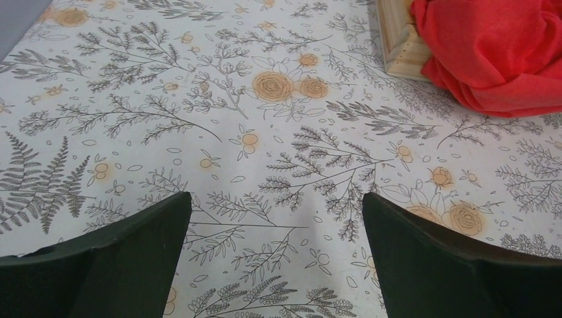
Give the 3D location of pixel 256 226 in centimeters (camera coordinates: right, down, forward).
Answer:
(-1.8, 4.8, 20.7)

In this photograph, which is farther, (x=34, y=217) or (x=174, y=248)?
(x=34, y=217)

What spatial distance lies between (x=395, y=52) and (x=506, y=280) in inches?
10.72

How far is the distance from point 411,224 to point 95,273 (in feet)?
0.319

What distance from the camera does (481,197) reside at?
24.4cm

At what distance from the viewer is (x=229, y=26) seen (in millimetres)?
313

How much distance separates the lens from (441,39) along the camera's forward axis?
0.793ft

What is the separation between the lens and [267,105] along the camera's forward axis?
264mm

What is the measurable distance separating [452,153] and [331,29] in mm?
191

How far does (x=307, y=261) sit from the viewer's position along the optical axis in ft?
0.655

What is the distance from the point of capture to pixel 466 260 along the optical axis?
6.8cm

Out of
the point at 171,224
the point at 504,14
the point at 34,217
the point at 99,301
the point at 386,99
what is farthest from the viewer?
the point at 386,99

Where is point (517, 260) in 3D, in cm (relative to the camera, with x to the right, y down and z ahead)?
(5.5, 2.3, 6.5)

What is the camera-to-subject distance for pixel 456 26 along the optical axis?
0.227m

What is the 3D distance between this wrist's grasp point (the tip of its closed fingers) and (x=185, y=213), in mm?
46

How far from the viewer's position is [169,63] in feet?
0.902

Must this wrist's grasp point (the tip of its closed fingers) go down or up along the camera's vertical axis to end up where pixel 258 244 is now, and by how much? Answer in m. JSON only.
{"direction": "down", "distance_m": 0.039}

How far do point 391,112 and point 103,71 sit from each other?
0.274 m

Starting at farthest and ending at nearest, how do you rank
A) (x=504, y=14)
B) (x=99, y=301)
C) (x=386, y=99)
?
1. (x=386, y=99)
2. (x=504, y=14)
3. (x=99, y=301)

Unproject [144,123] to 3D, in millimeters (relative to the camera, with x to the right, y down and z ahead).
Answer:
(-115, -32, 239)

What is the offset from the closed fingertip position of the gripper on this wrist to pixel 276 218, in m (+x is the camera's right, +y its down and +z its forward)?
(-0.002, 0.023, 0.063)

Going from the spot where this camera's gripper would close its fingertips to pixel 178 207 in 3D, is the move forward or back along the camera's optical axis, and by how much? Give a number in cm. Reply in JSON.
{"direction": "back", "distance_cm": 1.9}

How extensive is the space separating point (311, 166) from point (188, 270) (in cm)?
12.0

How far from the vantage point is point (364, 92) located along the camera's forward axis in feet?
0.943

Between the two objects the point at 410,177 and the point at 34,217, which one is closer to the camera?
the point at 34,217

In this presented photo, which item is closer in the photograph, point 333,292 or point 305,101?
point 333,292

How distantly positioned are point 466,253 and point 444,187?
19.3cm
